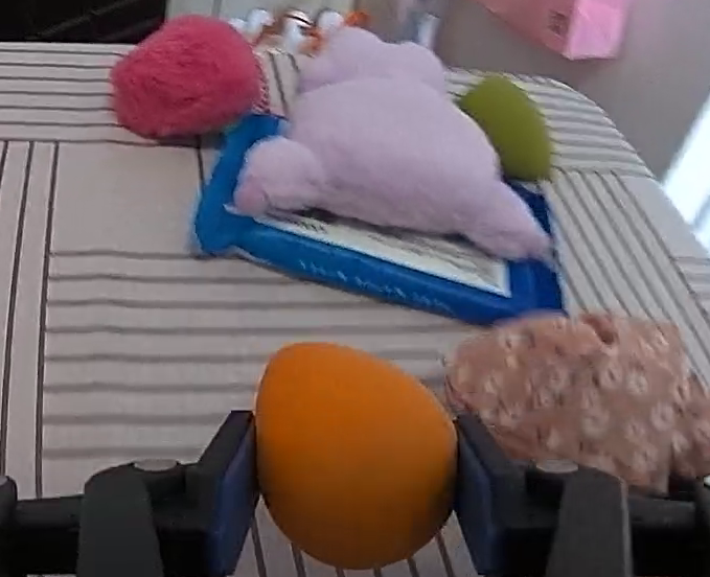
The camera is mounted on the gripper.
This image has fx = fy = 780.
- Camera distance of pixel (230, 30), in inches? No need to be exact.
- Approximately 12 inches.
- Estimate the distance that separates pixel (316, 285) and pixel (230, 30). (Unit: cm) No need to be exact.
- Approximately 11 centimeters.
